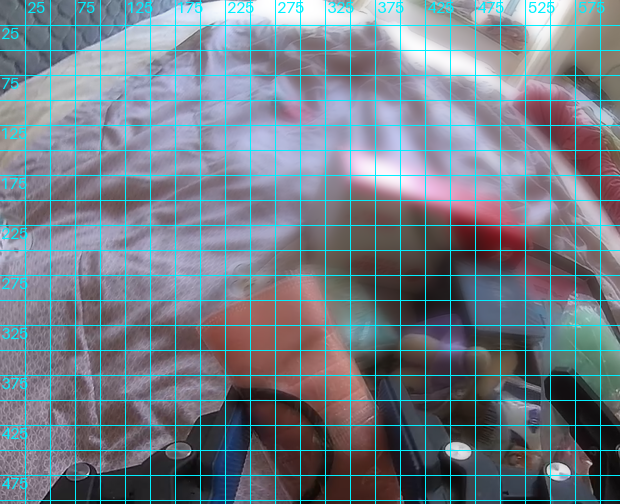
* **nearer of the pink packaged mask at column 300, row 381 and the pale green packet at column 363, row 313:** the pink packaged mask
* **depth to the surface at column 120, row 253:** 226 mm
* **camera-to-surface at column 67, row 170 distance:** 258 mm
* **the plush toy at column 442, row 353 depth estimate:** 201 mm
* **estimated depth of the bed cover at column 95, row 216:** 245 mm
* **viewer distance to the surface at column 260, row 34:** 560 mm
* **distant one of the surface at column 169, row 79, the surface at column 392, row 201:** the surface at column 169, row 79
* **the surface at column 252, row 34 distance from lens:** 554 mm
